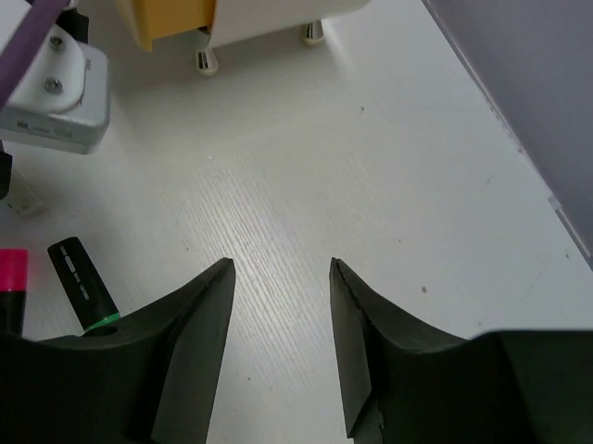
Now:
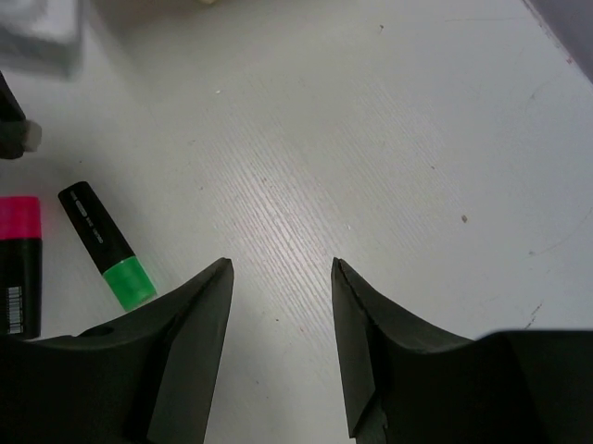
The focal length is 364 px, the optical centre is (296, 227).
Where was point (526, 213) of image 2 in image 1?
[479, 286]
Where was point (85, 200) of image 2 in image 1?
[75, 256]
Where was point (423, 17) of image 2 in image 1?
[399, 102]
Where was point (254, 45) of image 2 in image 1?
[246, 117]
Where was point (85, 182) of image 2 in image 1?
[76, 238]
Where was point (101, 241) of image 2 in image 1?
[87, 298]
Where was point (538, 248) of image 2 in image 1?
[487, 318]
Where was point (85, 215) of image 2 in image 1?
[73, 271]
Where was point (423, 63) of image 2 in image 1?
[397, 144]
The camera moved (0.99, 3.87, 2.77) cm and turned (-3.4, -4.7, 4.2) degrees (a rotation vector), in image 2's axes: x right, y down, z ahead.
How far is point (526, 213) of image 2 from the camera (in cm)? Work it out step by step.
In image 1: (479, 286)
Lens distortion: small
With the camera's turn undone = (479, 286) rotated by (3.4, 4.7, -4.2) degrees = (520, 251)
Disparity in y = 251 − 213 = 38 px
Pixels from centre = 251 − 227 = 24 px
Depth = (focal length × move down − pixels from centre × move ahead) / disparity = (364 × 3.87 − 24 × 2.77) / 38 = (1408.68 − 66.48) / 38 = 1342.2 / 38 = 35.3 cm
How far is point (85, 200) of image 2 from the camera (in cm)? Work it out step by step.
In image 1: (75, 256)
Lens distortion: small
With the camera's turn undone = (75, 256) rotated by (3.4, 4.7, -4.2) degrees = (117, 248)
Disparity in y = 248 − 200 = 48 px
Pixels from centre = 248 − 227 = 21 px
Depth = (focal length × move down − pixels from centre × move ahead) / disparity = (364 × 3.87 − 21 × 2.77) / 48 = (1408.68 − 58.17) / 48 = 1350.51 / 48 = 28.1 cm
